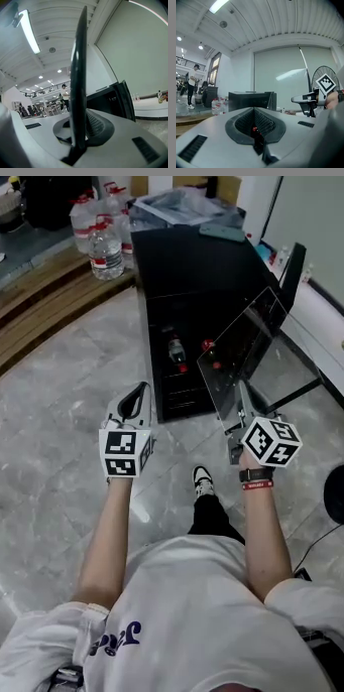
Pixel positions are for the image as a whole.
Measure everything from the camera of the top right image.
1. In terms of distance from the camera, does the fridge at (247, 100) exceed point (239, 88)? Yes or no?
No
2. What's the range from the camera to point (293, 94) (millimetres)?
1383
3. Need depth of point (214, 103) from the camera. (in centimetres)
120.1
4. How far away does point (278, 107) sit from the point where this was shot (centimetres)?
147.7
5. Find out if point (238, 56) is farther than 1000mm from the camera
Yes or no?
Yes
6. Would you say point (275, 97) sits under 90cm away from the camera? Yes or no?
Yes
